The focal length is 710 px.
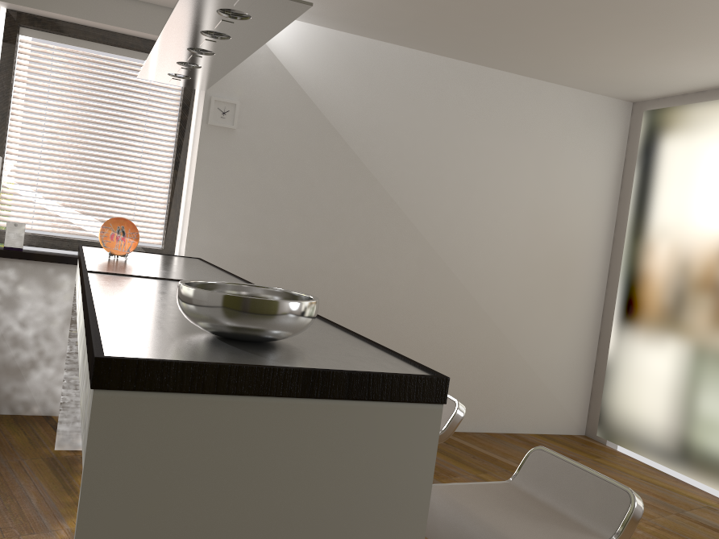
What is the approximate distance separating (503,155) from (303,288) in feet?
6.05

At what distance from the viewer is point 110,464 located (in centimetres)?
119

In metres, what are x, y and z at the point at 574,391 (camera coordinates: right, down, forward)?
(1.75, 1.00, 5.88)

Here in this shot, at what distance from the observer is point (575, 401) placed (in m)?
5.89

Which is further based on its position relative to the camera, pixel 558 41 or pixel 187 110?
pixel 187 110

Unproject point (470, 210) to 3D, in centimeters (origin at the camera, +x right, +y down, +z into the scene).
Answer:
(83, -44, 536)

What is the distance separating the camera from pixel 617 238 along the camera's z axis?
5.84 meters

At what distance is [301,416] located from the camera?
1.30 m

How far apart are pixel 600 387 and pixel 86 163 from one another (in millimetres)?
4258

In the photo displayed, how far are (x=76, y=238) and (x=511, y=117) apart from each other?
3240 millimetres

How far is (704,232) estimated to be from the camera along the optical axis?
503 centimetres

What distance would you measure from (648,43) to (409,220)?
1915 mm

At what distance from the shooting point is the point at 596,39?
170 inches

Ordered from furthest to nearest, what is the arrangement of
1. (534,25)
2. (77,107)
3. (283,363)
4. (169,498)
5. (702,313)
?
(702,313)
(77,107)
(534,25)
(283,363)
(169,498)

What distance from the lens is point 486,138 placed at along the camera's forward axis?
535 centimetres

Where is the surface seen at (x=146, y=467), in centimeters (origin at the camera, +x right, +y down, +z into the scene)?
(-36, 33, 121)

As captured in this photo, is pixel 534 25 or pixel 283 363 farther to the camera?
pixel 534 25

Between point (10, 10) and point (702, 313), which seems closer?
point (10, 10)

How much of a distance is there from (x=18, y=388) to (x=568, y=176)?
13.9 ft

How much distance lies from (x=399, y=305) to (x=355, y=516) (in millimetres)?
3862

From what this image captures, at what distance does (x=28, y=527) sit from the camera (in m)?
2.97

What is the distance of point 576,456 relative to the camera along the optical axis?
527 cm

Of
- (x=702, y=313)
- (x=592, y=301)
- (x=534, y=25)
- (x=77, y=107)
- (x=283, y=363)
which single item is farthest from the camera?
(x=592, y=301)
